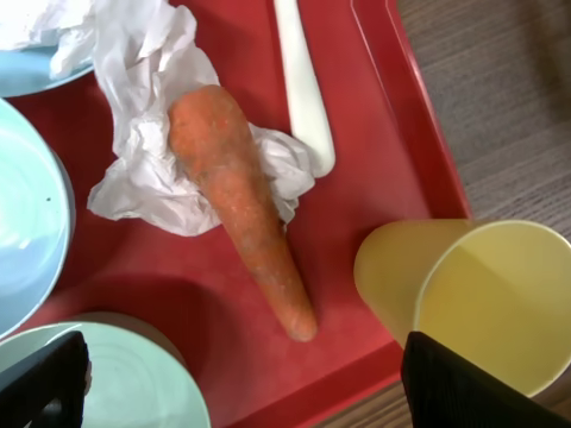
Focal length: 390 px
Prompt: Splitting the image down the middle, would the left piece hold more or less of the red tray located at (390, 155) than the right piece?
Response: less

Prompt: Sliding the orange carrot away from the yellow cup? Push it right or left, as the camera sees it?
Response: left

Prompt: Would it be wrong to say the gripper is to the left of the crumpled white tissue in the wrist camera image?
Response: yes

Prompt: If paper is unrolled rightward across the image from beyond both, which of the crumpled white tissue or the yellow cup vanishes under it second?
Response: the yellow cup

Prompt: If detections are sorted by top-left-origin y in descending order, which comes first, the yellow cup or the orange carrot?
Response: the yellow cup

